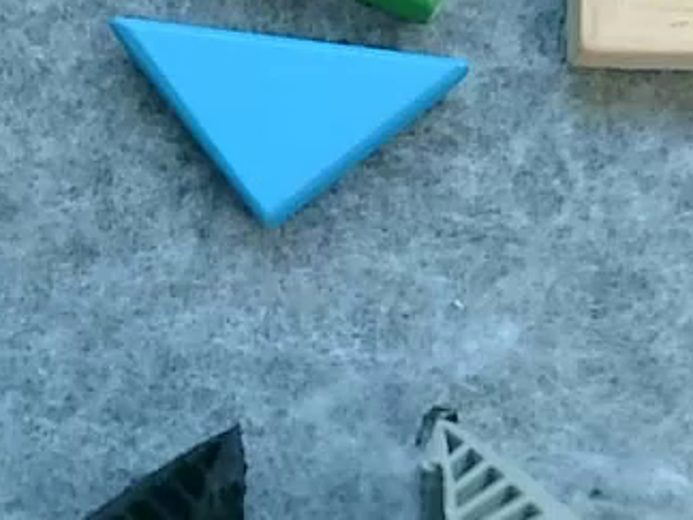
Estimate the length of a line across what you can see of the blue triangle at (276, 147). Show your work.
Actual size ≈ 2.4 cm
Endpoints: (267, 223), (291, 36)
Size in pixels = √((291 - 267)² + (223 - 36)²) = 189 px
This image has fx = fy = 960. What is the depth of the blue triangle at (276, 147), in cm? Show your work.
Depth = focal length · actual size / size in pixels = 960 · 2.4 / 189 = 12.2 cm
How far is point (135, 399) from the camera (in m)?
0.127
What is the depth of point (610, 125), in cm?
13.0
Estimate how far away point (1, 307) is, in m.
0.128
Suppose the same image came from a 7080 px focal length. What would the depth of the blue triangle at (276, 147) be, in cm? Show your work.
Depth = focal length · actual size / size in pixels = 7080 · 2.4 / 189 = 89.9 cm
